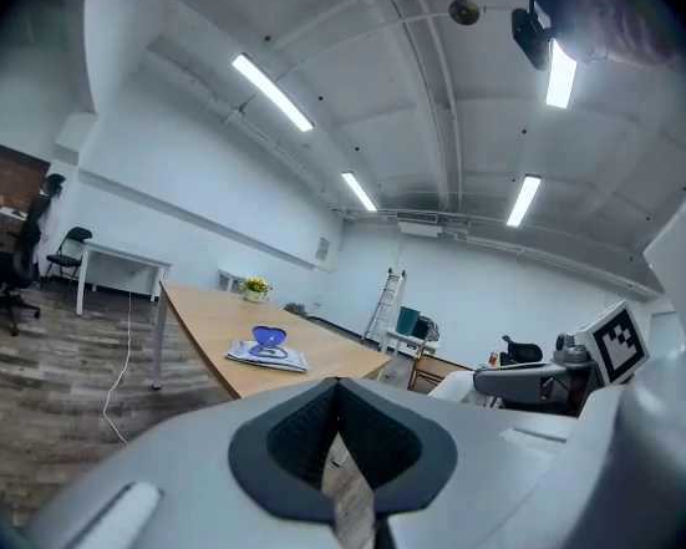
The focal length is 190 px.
- Camera distance of the spot at (230, 174)? (in m)
- The spot at (230, 174) sits about 2.64 metres away.
- Camera distance of the spot at (238, 154)? (in m)
- The spot at (238, 154) sits about 2.63 metres away.
- Camera distance of the spot at (227, 249)? (in m)
- The spot at (227, 249) sits about 2.97 metres away.
- Camera distance of the spot at (207, 381)? (in m)
- The spot at (207, 381) sits about 1.15 metres away.
- Camera distance of the spot at (273, 181)? (in m)
- The spot at (273, 181) sits about 3.32 metres away.
- Camera distance of the spot at (172, 375)? (in m)
- The spot at (172, 375) sits about 1.01 metres away.
